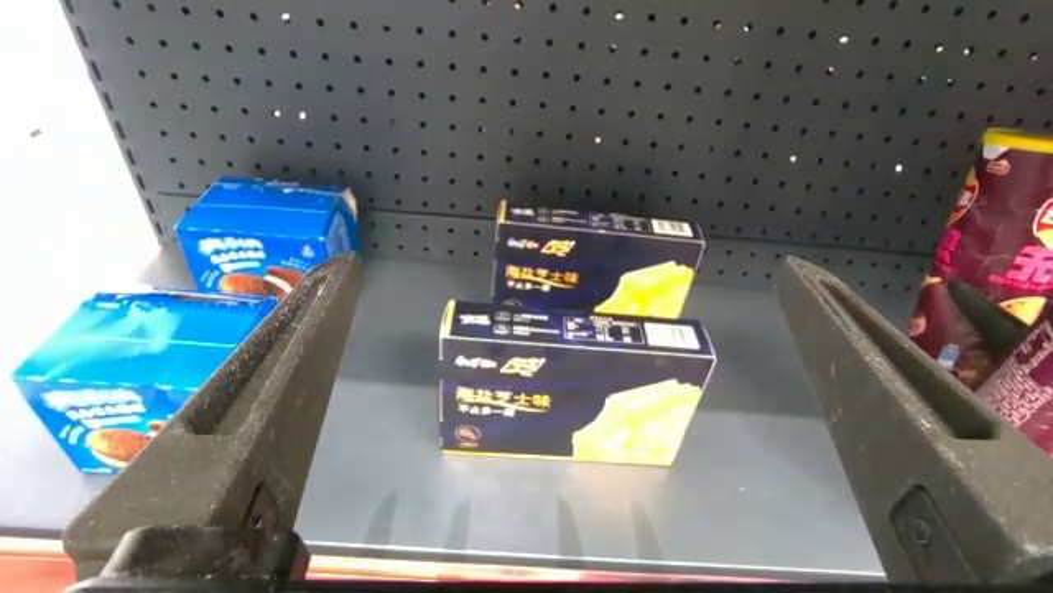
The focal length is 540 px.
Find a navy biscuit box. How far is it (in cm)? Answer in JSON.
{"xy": [604, 262], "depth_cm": 42.0}
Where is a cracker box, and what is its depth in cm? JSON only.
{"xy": [260, 229], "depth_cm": 40.0}
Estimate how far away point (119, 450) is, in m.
0.308
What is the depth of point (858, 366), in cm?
9.0
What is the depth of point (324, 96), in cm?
47.9
